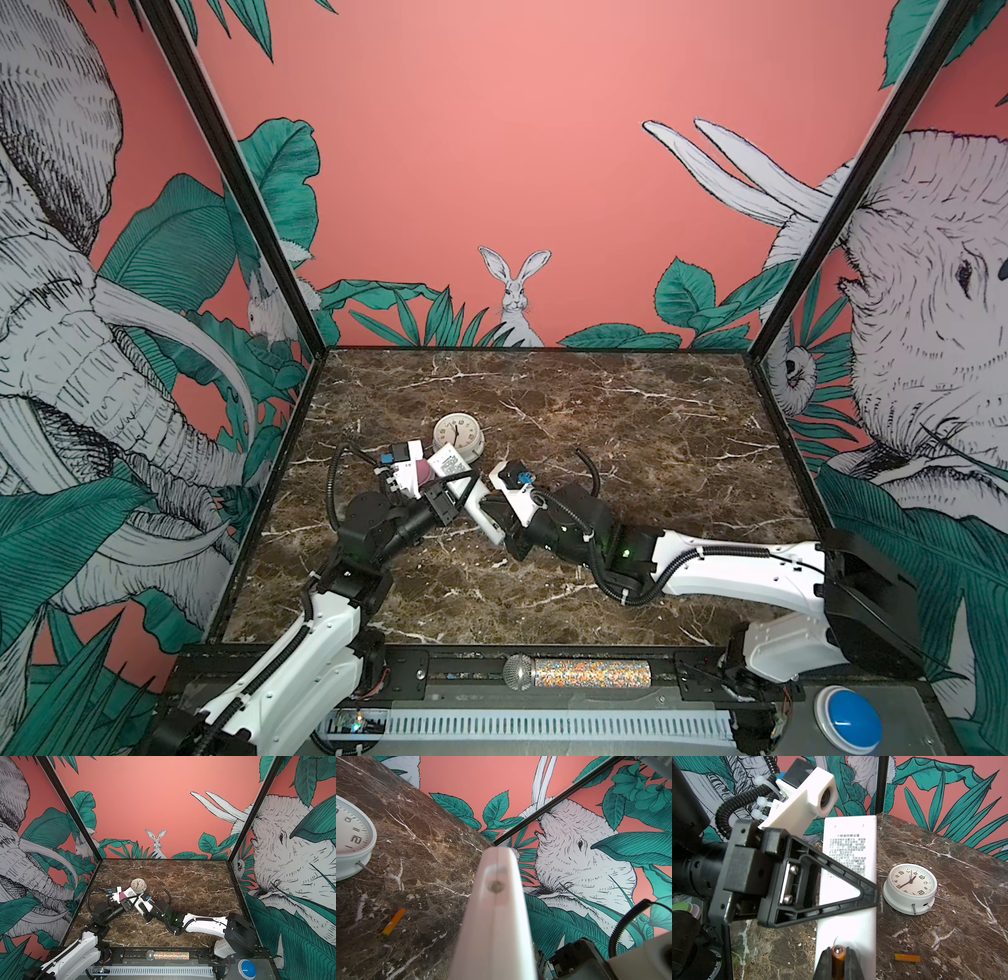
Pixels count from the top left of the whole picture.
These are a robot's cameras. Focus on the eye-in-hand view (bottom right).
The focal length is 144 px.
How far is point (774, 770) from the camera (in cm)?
16.4
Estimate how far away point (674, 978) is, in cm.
20.6
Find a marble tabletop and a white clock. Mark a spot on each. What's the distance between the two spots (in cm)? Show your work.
Marble tabletop: at (966, 931), depth ≈ 29.0 cm
White clock: at (910, 887), depth ≈ 32.3 cm
Offset across the image ≈ 12.6 cm
Depth offset = 32.3 − 29.0 = 3.3 cm
Distance = √(offset across the image² + depth offset²) = √(12.6² + 3.3²) = 13.0 cm
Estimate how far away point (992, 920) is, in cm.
30.1
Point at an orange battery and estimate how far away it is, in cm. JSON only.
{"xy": [837, 969], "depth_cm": 8.5}
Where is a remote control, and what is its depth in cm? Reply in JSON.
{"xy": [849, 929], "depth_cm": 11.2}
